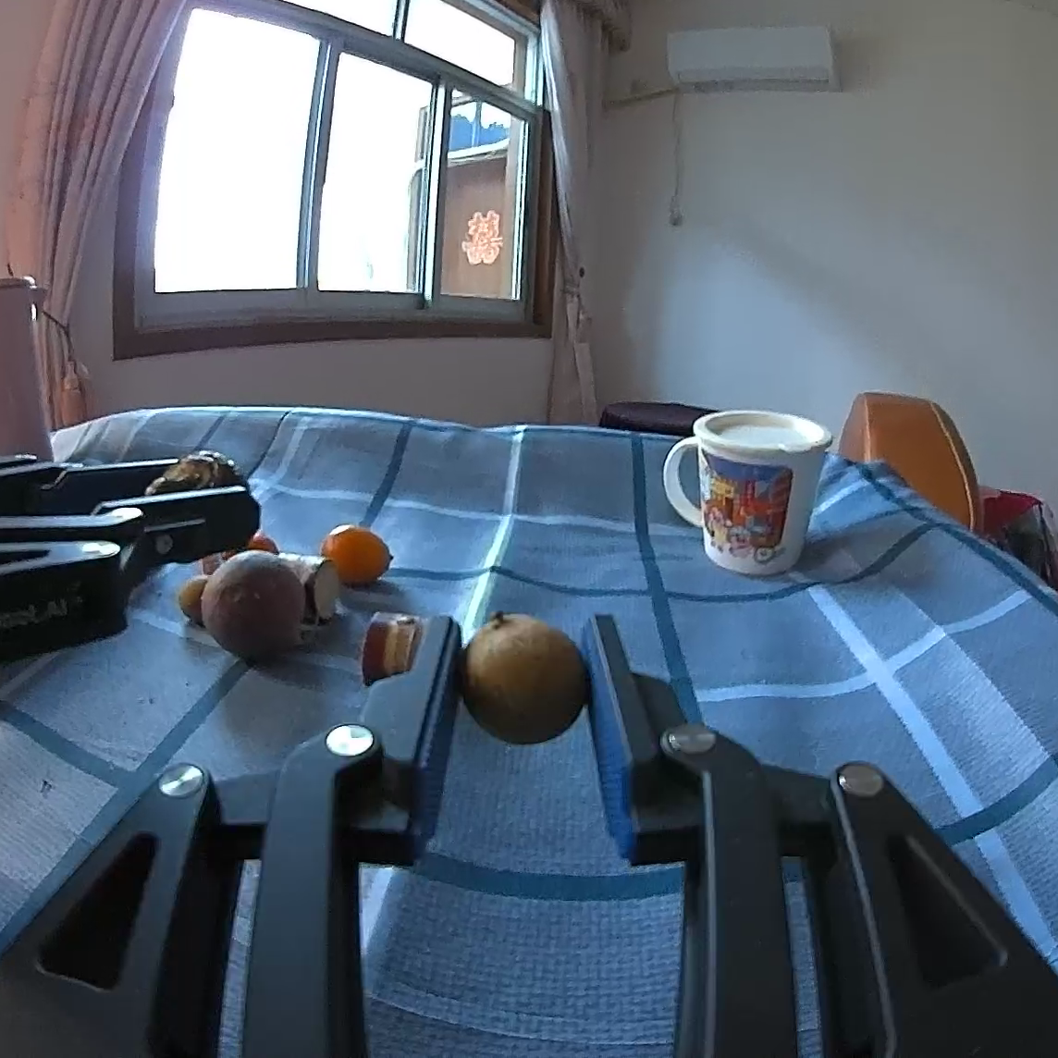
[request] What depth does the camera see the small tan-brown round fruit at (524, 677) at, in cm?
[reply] 10.1 centimeters
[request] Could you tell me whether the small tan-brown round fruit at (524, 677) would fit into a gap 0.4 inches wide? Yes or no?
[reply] no
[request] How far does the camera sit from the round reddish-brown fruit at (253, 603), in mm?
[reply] 229 millimeters
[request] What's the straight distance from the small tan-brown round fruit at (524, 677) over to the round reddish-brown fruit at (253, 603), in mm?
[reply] 174 millimeters
